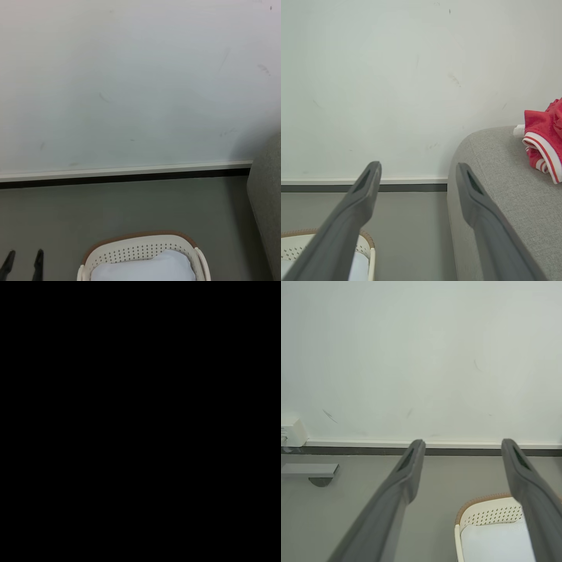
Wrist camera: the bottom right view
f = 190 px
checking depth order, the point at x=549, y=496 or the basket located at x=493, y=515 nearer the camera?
The point at x=549, y=496.
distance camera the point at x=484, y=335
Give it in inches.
20.1 inches.
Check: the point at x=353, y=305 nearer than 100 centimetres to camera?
Yep.
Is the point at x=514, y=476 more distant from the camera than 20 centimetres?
Nope.
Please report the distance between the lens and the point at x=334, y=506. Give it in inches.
24.3 inches.
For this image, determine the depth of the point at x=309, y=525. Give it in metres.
0.574 metres.
